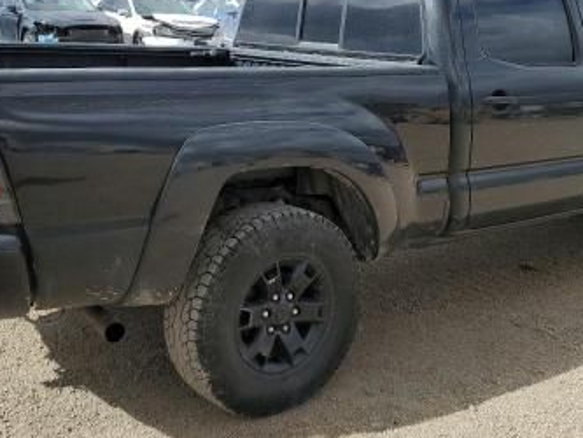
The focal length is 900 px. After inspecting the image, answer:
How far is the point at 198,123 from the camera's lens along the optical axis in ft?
10.7

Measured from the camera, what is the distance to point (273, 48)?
5.04 metres

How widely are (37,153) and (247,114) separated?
0.82m

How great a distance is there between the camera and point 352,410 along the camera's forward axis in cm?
368

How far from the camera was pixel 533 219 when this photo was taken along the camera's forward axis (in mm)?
4587

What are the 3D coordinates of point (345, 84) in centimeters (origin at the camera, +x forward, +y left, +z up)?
(368, -22, 55)

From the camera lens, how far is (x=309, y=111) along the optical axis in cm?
356

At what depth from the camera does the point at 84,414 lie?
11.8ft

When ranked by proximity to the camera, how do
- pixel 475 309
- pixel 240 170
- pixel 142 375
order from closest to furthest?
pixel 240 170 < pixel 142 375 < pixel 475 309

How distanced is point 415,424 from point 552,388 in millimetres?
715

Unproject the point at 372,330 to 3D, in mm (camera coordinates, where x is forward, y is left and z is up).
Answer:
(4507, -401, -551)

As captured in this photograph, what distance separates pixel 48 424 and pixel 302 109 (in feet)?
5.12

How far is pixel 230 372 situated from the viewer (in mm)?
3432

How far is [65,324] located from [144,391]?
2.71ft

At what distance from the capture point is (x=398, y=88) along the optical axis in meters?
3.84

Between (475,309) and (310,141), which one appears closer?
(310,141)

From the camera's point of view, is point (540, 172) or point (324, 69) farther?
point (540, 172)

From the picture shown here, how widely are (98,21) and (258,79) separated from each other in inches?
555

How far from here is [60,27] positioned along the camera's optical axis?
16.1 m

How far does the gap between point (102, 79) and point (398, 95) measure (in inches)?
53.3

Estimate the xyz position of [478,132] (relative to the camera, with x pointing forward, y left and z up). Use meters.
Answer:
(4.16, -0.87, 0.40)

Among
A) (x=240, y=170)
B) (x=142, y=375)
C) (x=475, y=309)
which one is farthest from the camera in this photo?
(x=475, y=309)

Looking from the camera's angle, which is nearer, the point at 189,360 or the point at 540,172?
the point at 189,360
